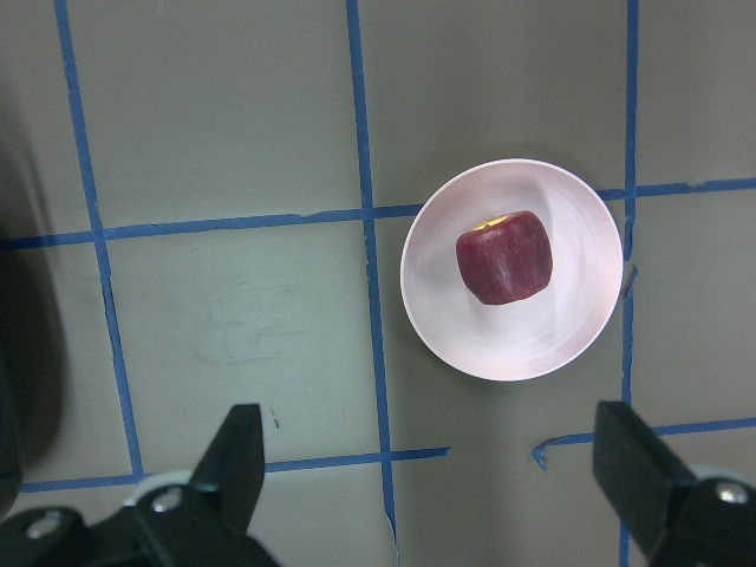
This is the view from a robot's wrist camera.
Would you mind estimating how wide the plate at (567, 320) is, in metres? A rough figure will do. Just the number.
0.20

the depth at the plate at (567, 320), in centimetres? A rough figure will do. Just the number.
51

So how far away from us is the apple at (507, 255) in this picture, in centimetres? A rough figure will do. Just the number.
42

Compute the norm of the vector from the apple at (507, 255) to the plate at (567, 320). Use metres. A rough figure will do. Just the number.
0.13

